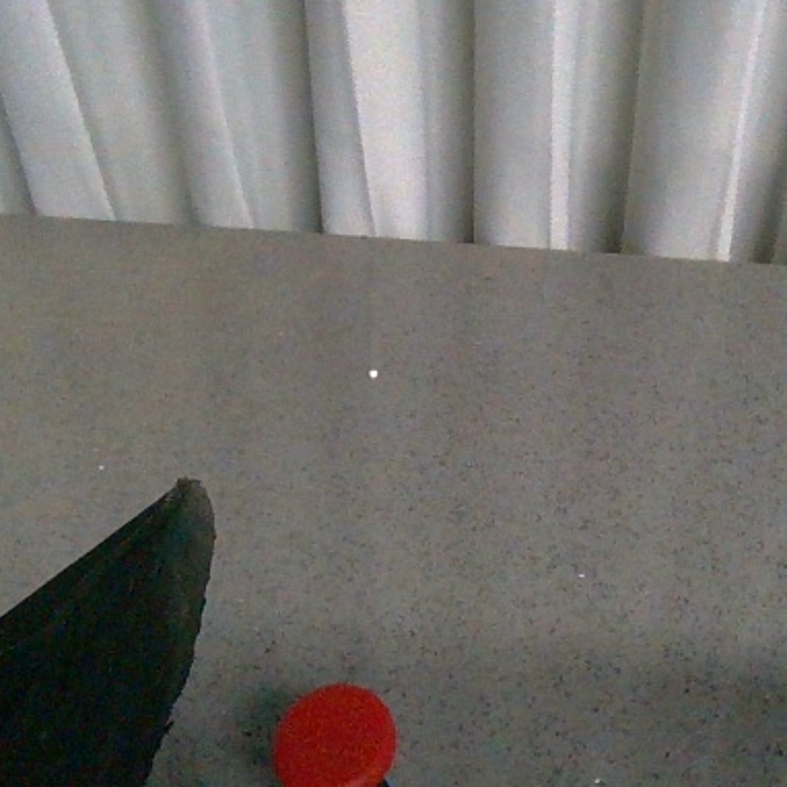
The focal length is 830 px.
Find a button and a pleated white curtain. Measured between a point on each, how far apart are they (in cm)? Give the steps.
Button: at (332, 744), depth ≈ 24.7 cm
Pleated white curtain: at (466, 38), depth ≈ 63.1 cm
Offset in the image plane ≈ 35.6 cm
Depth offset = 63.1 − 24.7 = 38.4 cm
Straight-line distance = √(offset in the image plane² + depth offset²) = √(35.6² + 38.4²) = 52.4 cm
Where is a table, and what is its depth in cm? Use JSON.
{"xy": [633, 408], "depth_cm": 51.9}
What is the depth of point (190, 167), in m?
0.705
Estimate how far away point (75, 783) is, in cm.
7.3
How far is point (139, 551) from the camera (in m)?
0.083
